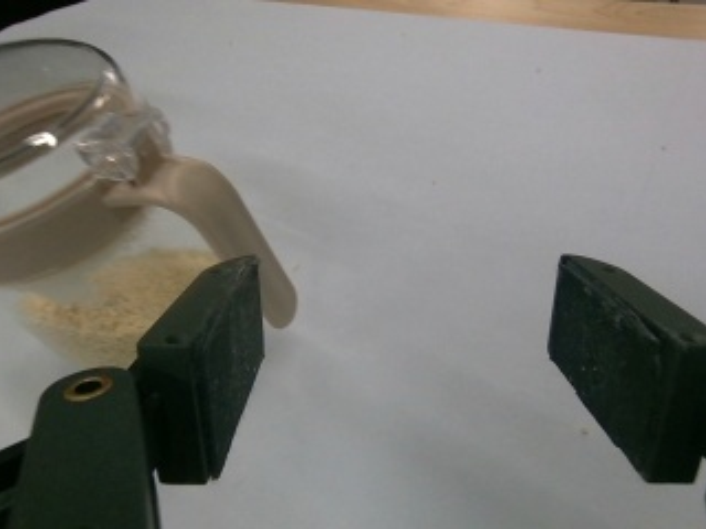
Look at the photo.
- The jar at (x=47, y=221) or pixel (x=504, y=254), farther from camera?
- Pixel (x=504, y=254) is further away.
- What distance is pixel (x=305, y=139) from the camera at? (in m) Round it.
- Approximately 0.29m.
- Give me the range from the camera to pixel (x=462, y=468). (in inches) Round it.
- 6in from the camera.
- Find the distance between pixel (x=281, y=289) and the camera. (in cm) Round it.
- Approximately 18cm.
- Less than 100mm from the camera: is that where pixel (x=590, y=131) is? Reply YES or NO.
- NO
